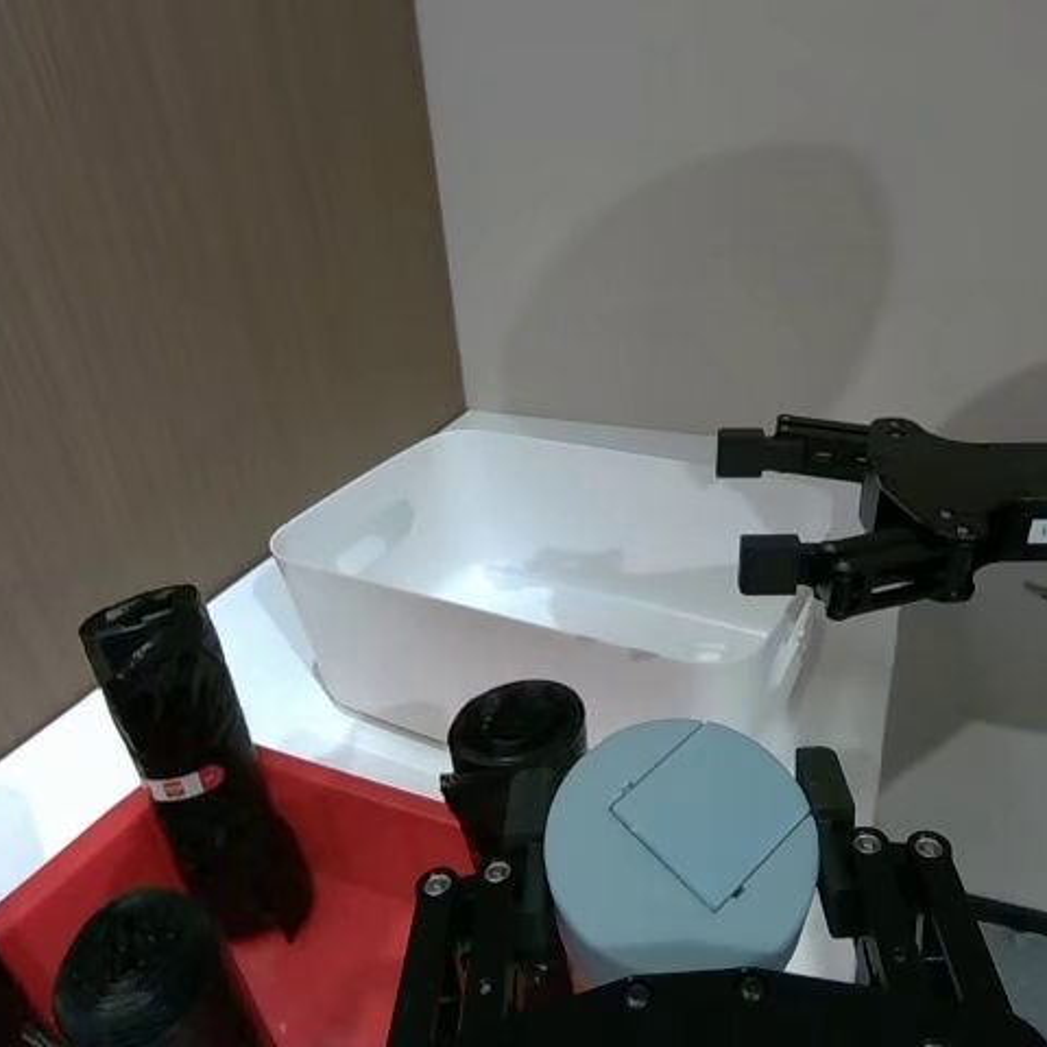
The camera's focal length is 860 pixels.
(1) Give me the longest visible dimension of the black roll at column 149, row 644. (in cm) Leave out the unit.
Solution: 15.7
